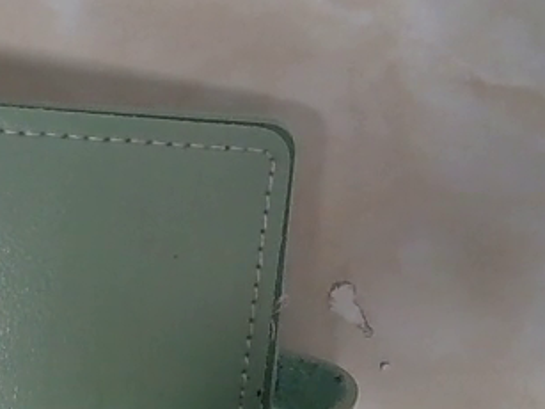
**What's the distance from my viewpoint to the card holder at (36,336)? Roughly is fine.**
10cm

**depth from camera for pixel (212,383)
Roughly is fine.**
11cm

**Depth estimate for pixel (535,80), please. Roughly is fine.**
13cm

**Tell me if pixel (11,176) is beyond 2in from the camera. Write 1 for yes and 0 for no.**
1

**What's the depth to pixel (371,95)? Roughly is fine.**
12cm

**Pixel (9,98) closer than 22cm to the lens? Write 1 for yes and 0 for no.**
1

